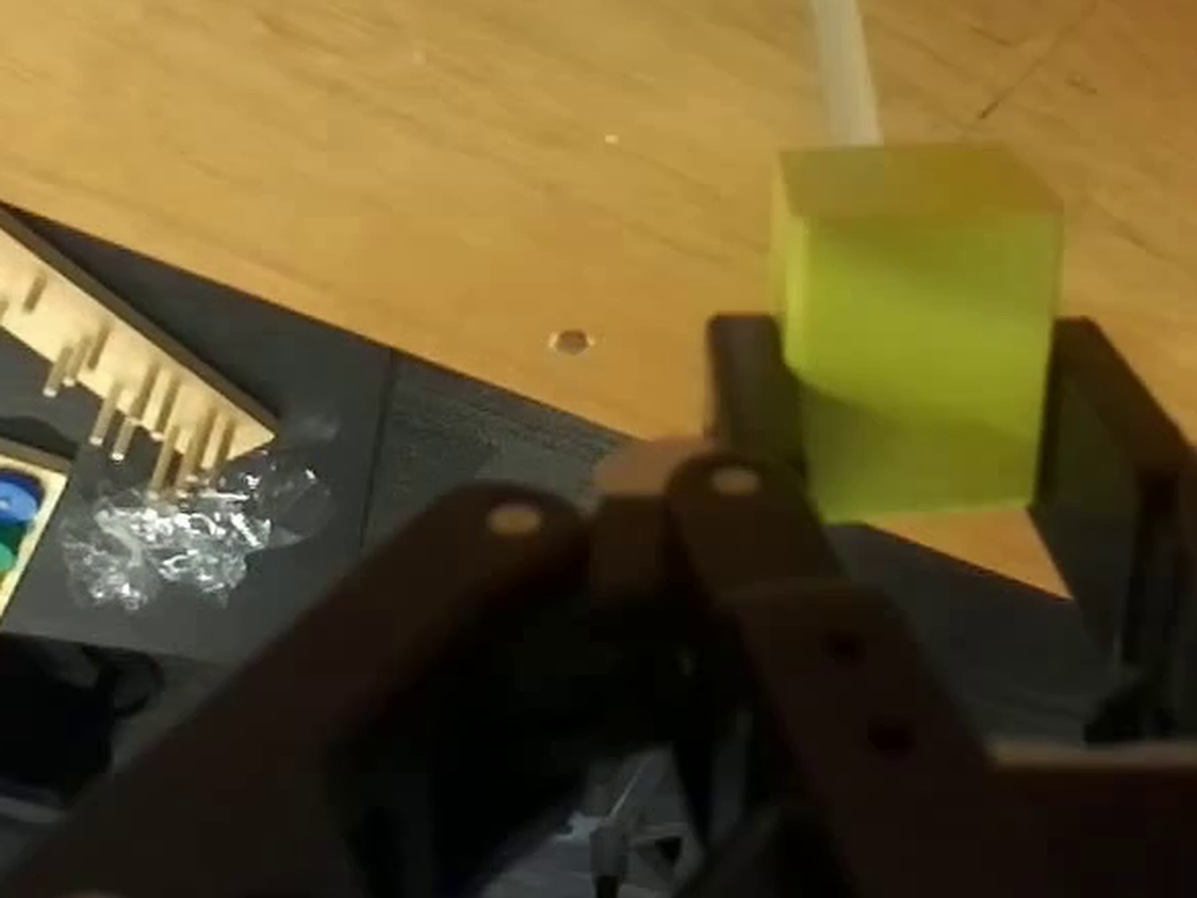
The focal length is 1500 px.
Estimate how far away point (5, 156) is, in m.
0.330
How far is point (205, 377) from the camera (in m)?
0.755
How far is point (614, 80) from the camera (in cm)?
31.0
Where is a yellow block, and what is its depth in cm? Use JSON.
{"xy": [927, 336], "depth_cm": 15.2}
